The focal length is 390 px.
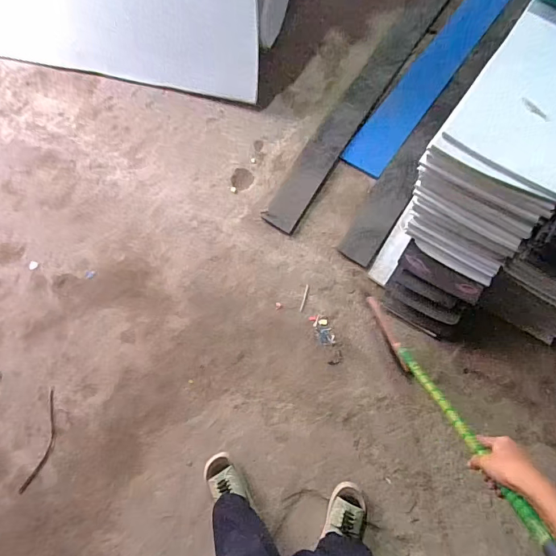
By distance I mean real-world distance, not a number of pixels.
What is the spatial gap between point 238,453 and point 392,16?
5.798 ft

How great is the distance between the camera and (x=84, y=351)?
1.248 metres

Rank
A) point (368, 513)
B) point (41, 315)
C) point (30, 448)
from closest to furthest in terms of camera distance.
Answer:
point (368, 513) → point (30, 448) → point (41, 315)

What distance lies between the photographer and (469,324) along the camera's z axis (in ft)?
3.773

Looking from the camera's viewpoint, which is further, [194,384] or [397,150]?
[397,150]

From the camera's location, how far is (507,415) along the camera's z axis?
43.44 inches

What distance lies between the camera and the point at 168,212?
4.683 ft

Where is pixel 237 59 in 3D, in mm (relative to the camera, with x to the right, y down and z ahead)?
(-133, -753, 1524)

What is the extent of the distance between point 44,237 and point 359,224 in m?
1.074

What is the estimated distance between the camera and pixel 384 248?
1.332 meters

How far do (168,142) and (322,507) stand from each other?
1.361m

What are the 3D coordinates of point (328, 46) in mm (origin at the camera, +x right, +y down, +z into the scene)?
(209, -890, 1682)

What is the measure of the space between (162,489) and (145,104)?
137.1cm

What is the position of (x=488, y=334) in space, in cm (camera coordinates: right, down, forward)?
(66.6, 18.4, 116.3)

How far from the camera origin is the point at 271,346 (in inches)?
47.66

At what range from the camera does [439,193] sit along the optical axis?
3.151 ft

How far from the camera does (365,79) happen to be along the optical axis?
1.577 metres

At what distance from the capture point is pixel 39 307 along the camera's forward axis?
132.1 centimetres

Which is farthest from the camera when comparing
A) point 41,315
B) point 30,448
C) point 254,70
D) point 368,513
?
point 254,70

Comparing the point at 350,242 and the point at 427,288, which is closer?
the point at 427,288

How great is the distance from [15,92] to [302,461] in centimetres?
171.7

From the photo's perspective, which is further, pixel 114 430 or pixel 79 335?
pixel 79 335

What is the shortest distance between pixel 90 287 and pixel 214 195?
51.9 centimetres
